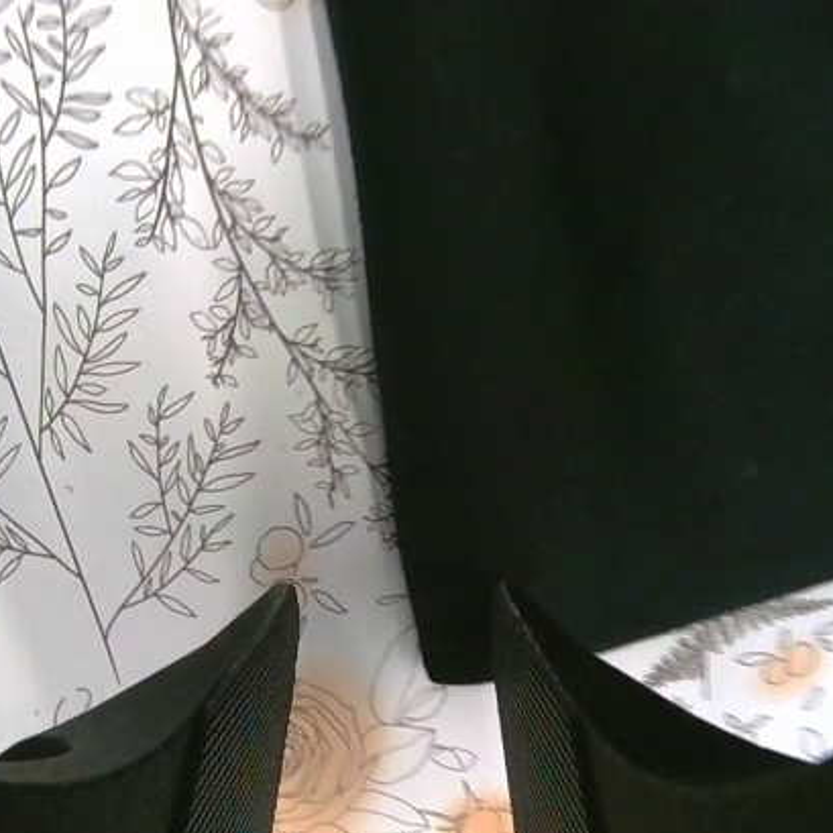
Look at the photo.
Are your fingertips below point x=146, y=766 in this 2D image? No
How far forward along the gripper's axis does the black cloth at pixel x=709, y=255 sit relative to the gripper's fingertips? 5.2 cm
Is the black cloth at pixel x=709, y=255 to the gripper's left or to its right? Right
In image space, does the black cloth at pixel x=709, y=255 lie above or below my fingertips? Above
